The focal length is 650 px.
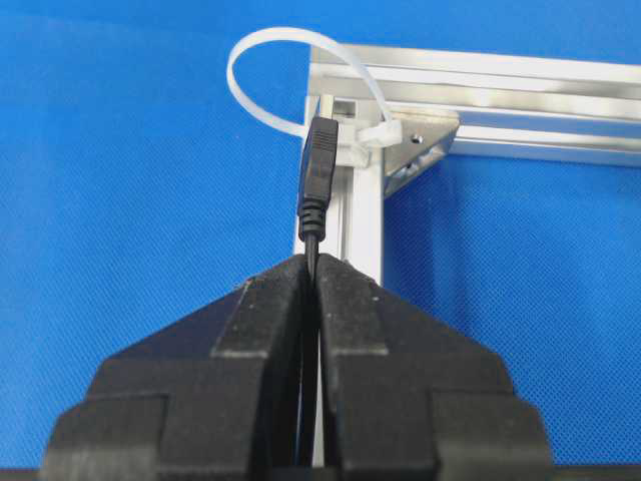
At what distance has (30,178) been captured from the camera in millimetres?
248

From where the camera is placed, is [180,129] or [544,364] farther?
[180,129]

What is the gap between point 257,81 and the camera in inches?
10.82

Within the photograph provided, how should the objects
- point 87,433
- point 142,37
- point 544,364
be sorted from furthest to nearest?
point 142,37 → point 544,364 → point 87,433

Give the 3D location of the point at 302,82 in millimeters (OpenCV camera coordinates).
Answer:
(-6, -71, 276)

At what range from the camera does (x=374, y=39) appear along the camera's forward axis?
0.289 m

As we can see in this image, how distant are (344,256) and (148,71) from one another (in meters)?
0.125

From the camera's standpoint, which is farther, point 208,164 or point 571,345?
point 208,164

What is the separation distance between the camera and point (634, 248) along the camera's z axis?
0.806 ft

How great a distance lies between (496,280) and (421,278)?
0.028 metres

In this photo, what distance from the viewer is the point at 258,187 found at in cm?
25.0

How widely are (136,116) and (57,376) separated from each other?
109mm

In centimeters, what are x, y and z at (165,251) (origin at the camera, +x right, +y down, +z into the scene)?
(-5.5, 0.0, 23.6)

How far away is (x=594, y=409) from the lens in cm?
21.6

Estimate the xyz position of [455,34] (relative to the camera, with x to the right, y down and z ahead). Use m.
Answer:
(0.062, -0.097, 0.293)

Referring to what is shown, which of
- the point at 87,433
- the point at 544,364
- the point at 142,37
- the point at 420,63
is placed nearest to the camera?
the point at 87,433

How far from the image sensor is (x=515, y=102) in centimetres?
24.1

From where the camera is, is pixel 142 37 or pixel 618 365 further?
pixel 142 37

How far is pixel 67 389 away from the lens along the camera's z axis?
211 mm

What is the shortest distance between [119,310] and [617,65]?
0.207 meters

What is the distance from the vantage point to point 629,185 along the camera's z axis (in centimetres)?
25.9

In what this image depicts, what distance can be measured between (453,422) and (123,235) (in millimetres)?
189
